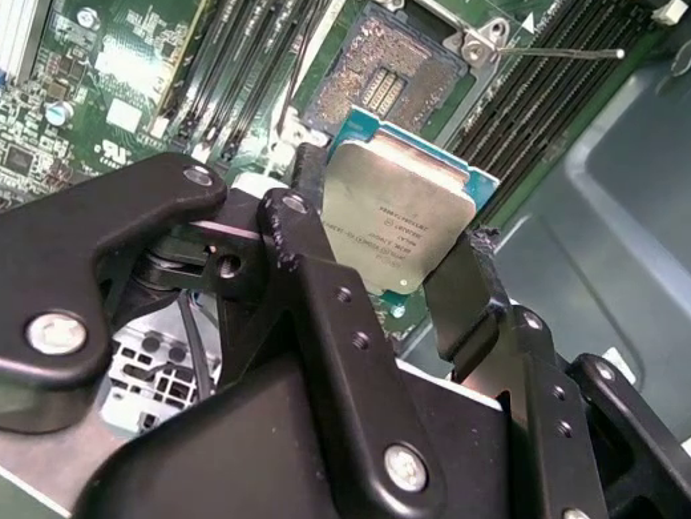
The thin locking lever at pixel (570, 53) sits 9 inches from the camera.
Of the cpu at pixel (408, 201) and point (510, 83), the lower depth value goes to the cpu at pixel (408, 201).
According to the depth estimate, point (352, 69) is 9 inches from the camera.
